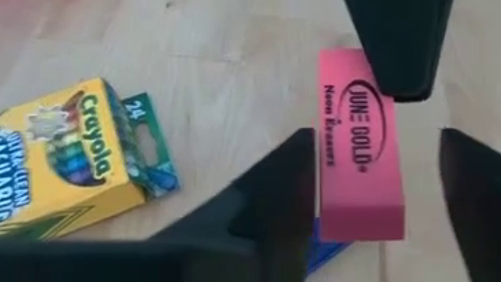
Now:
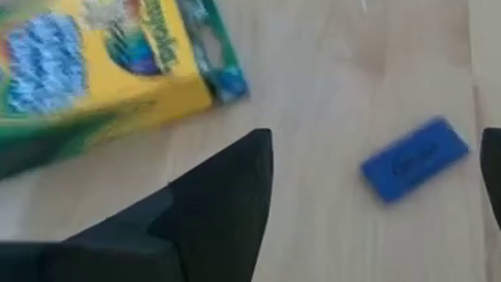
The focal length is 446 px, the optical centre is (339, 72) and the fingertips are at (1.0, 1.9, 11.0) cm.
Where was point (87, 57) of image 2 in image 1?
[31, 171]
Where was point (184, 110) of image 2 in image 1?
[119, 210]
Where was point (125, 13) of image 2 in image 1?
[66, 126]
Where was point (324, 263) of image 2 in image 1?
out of view
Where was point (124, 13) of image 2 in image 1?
[65, 126]
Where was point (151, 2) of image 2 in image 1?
[90, 114]
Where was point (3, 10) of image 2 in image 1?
out of view
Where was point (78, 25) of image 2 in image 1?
[24, 141]
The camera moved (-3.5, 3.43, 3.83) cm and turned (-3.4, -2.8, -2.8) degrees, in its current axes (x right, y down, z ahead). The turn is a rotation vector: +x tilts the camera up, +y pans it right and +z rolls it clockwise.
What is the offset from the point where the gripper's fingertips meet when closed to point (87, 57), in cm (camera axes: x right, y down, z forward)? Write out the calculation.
Same point in image 1: (31, 171)
Lens distortion: small
Corrected for the turn = (31, 171) rotated by (3.4, 2.8, 2.8) degrees = (61, 127)
Shift in y = 127 - 57 = 70 px
Pixels from centre = 127 - 72 = 55 px
Depth = (focal length × move down - pixels from centre × move ahead) / shift = (446 × 3.43 - 55 × 3.83) / 70 = (1529.78 - 210.65) / 70 = 1319.13 / 70 = 18.8 cm
Right of the camera = (x - centre x) × depth / focal length = (87 - 339) × 18.8 / 446 = -10.6 cm
Down from the camera = (y - centre y) × depth / focal length = (57 - 72) × 18.8 / 446 = -0.6 cm
From the fingertips = (right, down, depth) - fingertips = (-10.6, -0.6, 18.8) - (1.0, 1.9, 11.0) = (-11.6, -2.5, 7.8) cm
Between the fingers? no
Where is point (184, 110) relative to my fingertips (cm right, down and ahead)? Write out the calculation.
Same point in image 1: (119, 210)
Lens distortion: small
Corrected for the turn = (119, 210) rotated by (3.4, 2.8, 2.8) degrees = (143, 169)
Shift in y = 169 - 110 = 59 px
Pixels from centre = 169 - 72 = 97 px
Depth = (focal length × move down - pixels from centre × move ahead) / shift = (446 × 3.43 - 97 × 3.83) / 59 = (1529.78 - 371.51) / 59 = 1158.27 / 59 = 19.6 cm
Right of the camera = (x - centre x) × depth / focal length = (184 - 339) × 19.6 / 446 = -6.8 cm
Down from the camera = (y - centre y) × depth / focal length = (110 - 72) × 19.6 / 446 = 1.7 cm
From the fingertips = (right, down, depth) - fingertips = (-6.8, 1.7, 19.6) - (1.0, 1.9, 11.0) = (-7.8, -0.2, 8.6) cm
Between the fingers? no
